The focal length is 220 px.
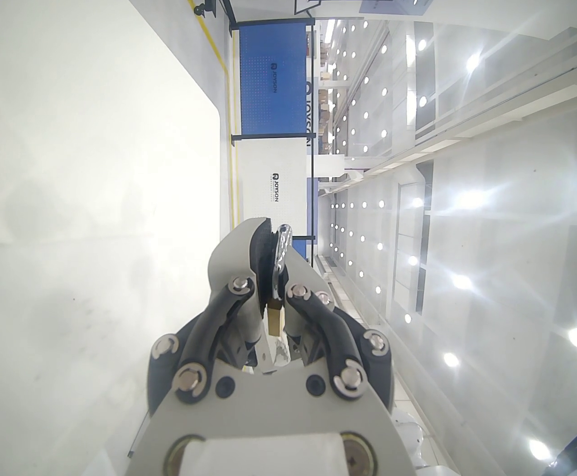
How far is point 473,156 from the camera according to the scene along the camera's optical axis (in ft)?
14.256

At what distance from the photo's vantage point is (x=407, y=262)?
593.9cm

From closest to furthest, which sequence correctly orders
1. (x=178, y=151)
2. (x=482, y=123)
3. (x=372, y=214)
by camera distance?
1. (x=178, y=151)
2. (x=482, y=123)
3. (x=372, y=214)

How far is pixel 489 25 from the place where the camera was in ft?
8.286

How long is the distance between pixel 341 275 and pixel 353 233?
171.8 centimetres

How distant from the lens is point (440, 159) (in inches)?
198.64

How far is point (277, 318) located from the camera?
0.119 m

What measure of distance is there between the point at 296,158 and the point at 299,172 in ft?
0.597

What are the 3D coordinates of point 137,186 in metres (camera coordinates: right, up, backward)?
(-0.228, 0.078, -0.312)

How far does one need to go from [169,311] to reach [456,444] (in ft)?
21.723

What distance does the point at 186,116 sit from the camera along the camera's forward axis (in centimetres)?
44.6

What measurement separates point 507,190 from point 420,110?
2558 mm

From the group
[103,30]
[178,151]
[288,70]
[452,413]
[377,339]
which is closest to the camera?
[377,339]

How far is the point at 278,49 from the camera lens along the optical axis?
8.914ft

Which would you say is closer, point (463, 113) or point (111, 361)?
point (111, 361)

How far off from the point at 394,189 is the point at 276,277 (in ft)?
23.305

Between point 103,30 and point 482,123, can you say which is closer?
point 103,30

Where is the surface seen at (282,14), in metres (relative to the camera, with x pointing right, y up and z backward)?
(-0.070, 2.941, -2.675)

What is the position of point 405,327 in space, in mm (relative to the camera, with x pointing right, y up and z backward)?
(3207, -2466, -5955)

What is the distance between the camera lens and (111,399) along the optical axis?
0.858ft

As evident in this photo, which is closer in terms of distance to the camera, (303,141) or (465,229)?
(303,141)

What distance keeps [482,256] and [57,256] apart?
5715mm

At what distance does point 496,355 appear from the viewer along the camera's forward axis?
385.2cm
